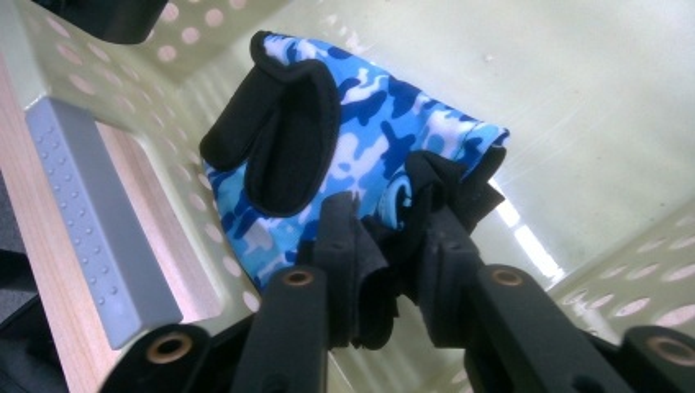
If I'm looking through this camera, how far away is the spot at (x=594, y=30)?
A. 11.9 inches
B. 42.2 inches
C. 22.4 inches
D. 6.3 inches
D. 6.3 inches
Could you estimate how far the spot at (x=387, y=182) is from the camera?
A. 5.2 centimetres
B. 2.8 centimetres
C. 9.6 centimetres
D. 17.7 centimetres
C. 9.6 centimetres
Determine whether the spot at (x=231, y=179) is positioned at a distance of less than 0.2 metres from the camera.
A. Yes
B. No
A. Yes
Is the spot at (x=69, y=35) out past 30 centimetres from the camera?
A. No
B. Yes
A. No
